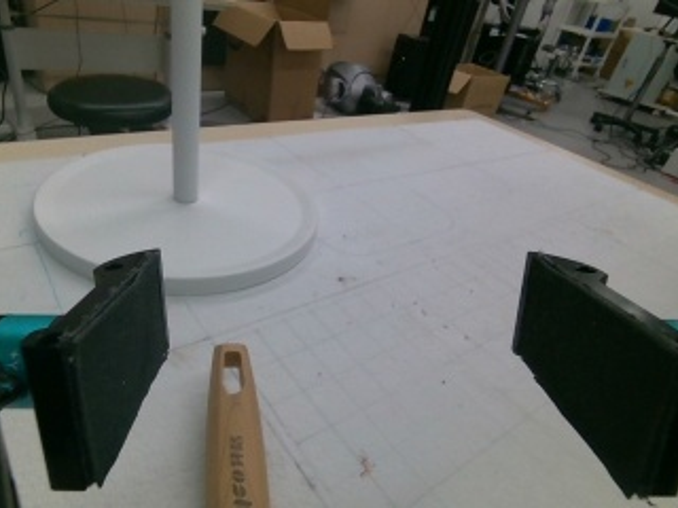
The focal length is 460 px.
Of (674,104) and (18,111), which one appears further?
(674,104)

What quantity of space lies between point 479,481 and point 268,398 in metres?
0.105

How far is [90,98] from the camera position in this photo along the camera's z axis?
1100mm

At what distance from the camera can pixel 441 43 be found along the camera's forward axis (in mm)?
1443

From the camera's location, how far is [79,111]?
3.483 ft

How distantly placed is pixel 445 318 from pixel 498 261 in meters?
0.104

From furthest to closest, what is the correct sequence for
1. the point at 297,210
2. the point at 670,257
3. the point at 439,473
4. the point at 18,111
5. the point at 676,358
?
the point at 18,111
the point at 670,257
the point at 297,210
the point at 439,473
the point at 676,358

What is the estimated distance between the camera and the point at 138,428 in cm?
19.7

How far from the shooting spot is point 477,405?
253 mm

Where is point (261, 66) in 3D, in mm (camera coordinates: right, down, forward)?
(-389, -937, 2266)

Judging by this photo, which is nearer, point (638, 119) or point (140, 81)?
point (140, 81)

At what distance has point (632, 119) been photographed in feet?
12.166

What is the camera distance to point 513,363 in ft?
0.939

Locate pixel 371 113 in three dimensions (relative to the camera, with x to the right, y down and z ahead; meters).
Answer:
(0.174, -0.775, 2.554)

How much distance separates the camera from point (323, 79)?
263.2 centimetres

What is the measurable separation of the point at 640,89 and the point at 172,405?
4433 mm

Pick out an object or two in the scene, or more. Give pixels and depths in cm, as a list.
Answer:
- wooden handle (236, 445): 17.6 cm

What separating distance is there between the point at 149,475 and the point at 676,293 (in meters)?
0.420
